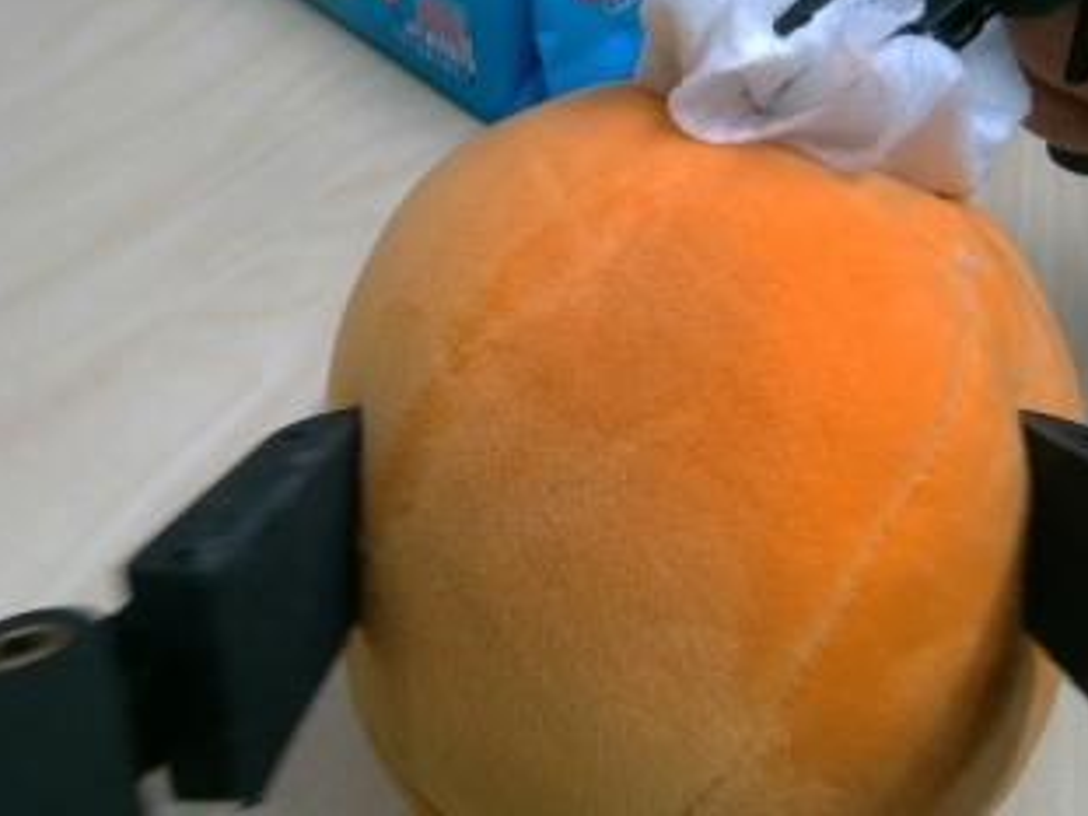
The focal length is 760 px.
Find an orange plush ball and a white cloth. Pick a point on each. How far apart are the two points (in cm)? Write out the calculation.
Orange plush ball: pixel (697, 351), depth ~ 7.3 cm
White cloth: pixel (907, 106), depth ~ 9.7 cm
Difference in the image plane ~ 4.5 cm
Depth difference = 9.7 - 7.3 = 2.4 cm
Total distance = sqrt(difference in the image plane**2 + depth difference**2) = sqrt(4.5**2 + 2.4**2) = 5.1 cm
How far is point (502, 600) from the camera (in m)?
0.072
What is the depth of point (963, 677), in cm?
7.7
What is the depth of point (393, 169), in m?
0.233
